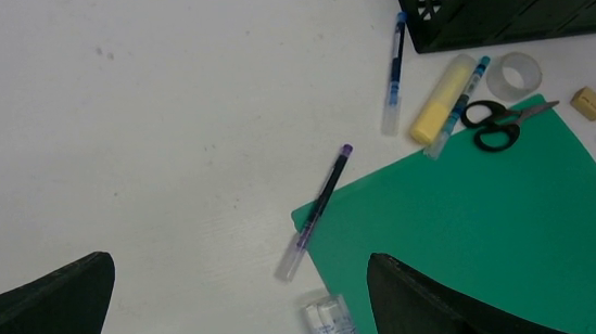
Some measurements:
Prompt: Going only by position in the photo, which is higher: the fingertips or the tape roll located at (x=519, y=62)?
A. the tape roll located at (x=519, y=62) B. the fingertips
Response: A

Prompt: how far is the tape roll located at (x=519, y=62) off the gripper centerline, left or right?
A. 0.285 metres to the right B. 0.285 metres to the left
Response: A

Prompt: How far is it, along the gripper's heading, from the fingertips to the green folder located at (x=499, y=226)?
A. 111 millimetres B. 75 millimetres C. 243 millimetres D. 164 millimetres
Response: D

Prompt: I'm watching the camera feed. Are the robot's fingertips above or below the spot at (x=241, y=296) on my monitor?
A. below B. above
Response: B

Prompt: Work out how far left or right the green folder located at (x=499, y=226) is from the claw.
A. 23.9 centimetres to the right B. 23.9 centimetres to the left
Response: A

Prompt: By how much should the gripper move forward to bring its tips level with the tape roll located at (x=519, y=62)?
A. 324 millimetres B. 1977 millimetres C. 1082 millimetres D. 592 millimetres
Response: A

